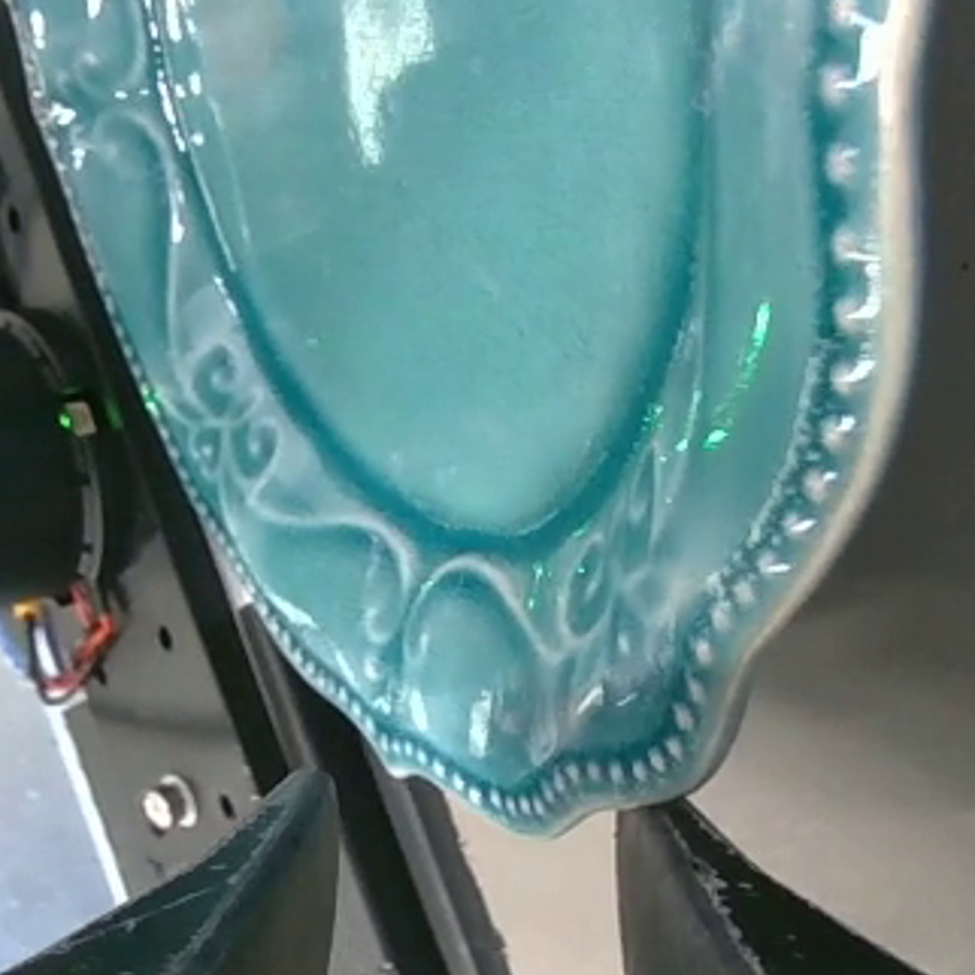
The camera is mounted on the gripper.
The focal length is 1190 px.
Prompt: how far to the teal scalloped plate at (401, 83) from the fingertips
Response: Around 9.5 centimetres.

